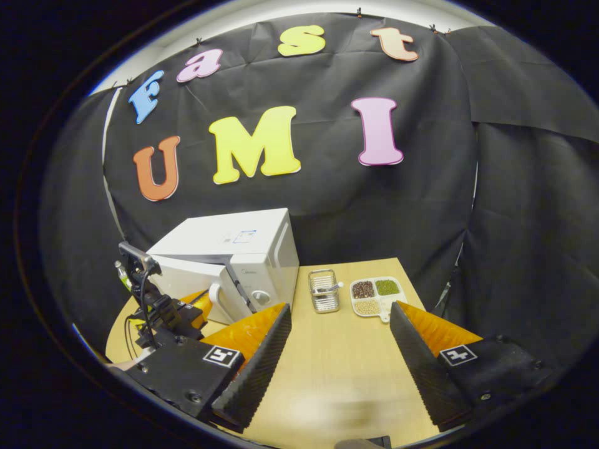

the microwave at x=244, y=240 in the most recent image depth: 48 centimeters
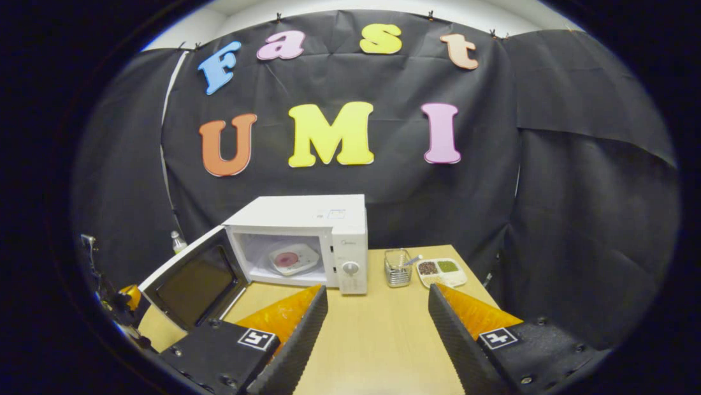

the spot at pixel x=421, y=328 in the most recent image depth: 39 centimeters
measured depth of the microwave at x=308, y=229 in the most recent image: 50 centimeters
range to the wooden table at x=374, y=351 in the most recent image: 33 centimeters
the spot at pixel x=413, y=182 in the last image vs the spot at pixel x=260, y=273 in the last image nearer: the spot at pixel x=260, y=273 in the last image
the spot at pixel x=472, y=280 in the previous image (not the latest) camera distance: 67 centimeters
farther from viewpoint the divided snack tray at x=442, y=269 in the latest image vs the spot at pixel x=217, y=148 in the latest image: the spot at pixel x=217, y=148 in the latest image
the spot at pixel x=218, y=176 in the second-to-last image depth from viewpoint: 74 centimeters
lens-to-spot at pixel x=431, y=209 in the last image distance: 87 centimeters
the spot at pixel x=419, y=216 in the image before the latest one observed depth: 72 centimeters
